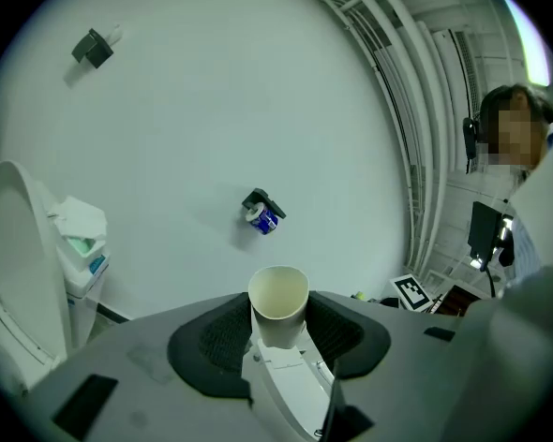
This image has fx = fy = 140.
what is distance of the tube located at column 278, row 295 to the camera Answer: 11.4 centimeters
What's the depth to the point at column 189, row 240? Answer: 56.2 centimeters
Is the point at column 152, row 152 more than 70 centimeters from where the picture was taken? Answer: no
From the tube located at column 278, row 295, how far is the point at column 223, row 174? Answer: 56.3 centimeters
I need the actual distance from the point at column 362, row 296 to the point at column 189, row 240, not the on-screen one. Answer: 204.6 centimeters
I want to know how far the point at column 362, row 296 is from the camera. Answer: 157.8 centimeters
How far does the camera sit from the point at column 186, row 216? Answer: 53.3 centimeters
